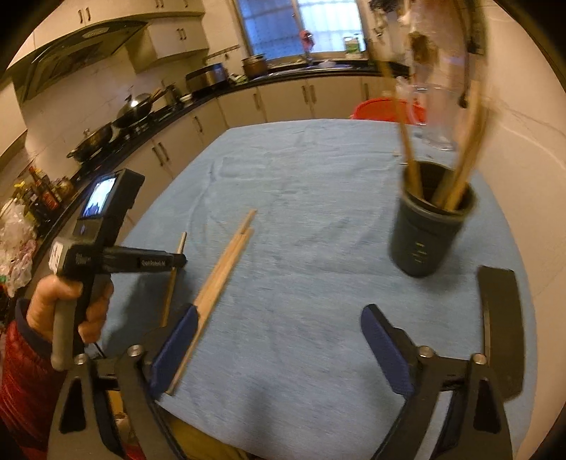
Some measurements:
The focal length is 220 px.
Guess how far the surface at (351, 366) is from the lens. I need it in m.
Close to 0.161m.
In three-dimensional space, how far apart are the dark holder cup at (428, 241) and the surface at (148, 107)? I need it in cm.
Estimated: 158.3cm.
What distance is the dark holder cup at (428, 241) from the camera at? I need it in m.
About 0.160m.
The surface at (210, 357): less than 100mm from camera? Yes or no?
no
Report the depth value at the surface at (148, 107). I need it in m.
It's about 1.018m away.
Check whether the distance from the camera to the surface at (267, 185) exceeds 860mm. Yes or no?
no
